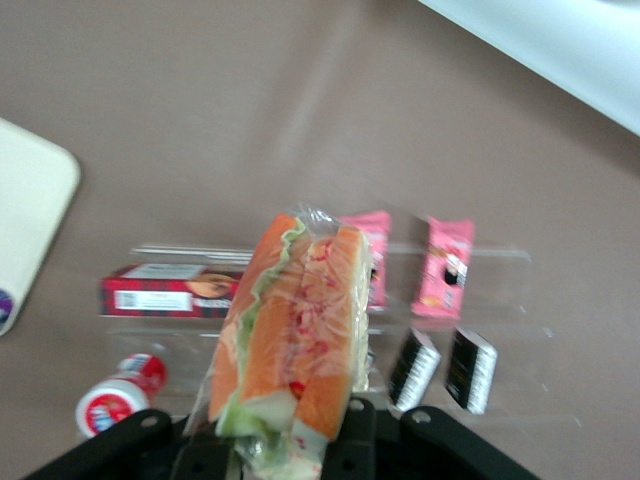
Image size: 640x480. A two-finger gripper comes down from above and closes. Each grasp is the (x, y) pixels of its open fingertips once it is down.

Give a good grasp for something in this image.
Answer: [[452, 403], [484, 333]]

